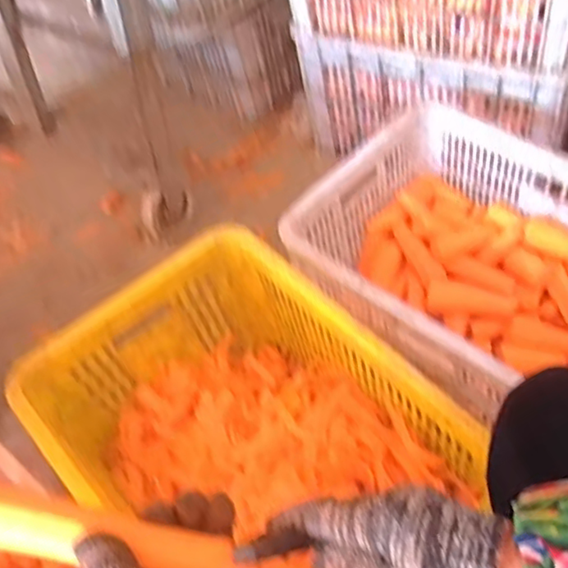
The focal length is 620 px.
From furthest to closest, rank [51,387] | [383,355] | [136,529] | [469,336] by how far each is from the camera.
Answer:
[469,336], [51,387], [383,355], [136,529]

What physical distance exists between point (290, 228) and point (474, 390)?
13.35 inches

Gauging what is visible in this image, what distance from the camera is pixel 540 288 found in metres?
0.93

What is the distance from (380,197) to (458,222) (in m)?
0.14

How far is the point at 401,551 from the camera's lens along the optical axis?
0.29 meters

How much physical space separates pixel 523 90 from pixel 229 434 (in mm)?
755

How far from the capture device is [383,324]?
863 millimetres

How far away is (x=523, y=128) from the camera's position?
1.10m

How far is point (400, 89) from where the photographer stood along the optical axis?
119.3 cm

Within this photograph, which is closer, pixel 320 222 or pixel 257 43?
pixel 320 222

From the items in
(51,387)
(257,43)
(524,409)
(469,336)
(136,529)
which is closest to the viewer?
(136,529)

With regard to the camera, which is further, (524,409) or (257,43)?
(257,43)

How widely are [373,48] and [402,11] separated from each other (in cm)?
9.1

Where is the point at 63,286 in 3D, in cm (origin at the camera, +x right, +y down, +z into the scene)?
(-42.3, 1.7, 132.2)

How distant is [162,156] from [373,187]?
408 mm

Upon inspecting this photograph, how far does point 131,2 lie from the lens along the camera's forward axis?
106.6 cm

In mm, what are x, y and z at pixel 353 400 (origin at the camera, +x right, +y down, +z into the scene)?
(95, 156, 801)

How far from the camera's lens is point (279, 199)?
51.70 inches

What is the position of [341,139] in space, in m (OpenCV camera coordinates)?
(0.129, -0.291, 1.333)

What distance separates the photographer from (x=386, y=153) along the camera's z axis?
3.336 ft

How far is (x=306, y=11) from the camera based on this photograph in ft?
3.82

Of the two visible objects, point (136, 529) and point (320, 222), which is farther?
point (320, 222)

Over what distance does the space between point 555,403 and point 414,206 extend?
56.5 centimetres
